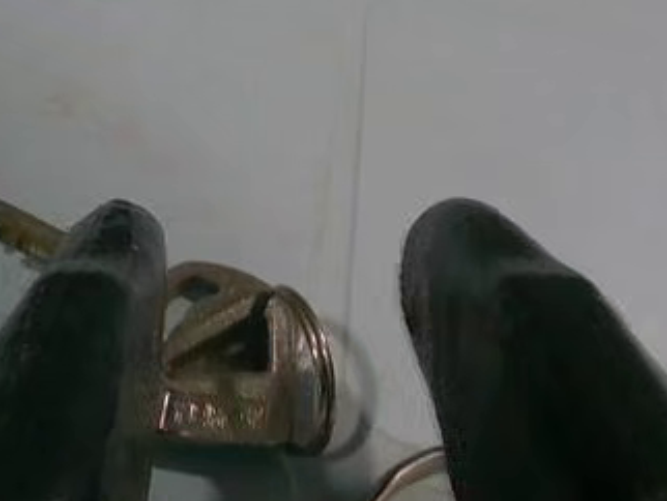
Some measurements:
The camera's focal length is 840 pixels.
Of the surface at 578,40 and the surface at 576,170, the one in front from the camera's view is the surface at 576,170.
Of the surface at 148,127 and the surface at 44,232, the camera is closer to the surface at 44,232.
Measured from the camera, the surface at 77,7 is 6.8 inches away.
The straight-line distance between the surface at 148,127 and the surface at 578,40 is 3.7 inches.
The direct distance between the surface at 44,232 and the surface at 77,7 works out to 2.6 inches.
